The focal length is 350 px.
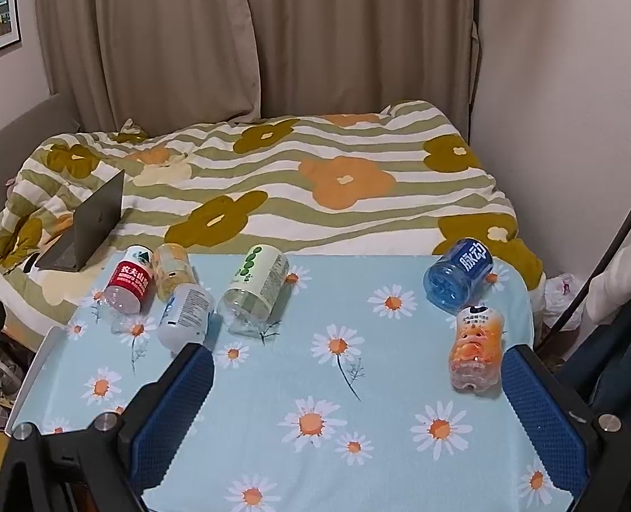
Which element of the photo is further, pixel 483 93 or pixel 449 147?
pixel 483 93

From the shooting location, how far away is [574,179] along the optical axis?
0.70m

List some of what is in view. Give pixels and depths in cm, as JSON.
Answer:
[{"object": "table", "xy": [353, 429], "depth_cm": 32.6}, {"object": "blue cup", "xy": [457, 278], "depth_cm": 39.5}, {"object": "orange cup", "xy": [475, 351], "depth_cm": 31.4}]

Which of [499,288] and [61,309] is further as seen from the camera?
[61,309]

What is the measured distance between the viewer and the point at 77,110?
1492 millimetres

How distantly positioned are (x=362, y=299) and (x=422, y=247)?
261 millimetres

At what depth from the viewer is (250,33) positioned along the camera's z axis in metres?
1.22

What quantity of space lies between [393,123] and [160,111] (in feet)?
3.94

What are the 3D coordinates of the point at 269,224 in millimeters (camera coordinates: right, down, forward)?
(-117, -80, 864)

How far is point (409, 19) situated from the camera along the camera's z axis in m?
1.27

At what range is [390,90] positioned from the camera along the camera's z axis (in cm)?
153.0

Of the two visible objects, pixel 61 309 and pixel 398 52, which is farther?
pixel 398 52

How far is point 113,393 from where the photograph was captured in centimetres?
37.2

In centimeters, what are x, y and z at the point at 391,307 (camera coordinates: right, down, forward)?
(9.9, 6.8, 44.3)

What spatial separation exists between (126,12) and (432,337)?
187.6cm

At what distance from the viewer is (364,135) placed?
1.28 meters

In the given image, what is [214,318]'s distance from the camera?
45.6cm

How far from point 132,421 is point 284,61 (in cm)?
165.2
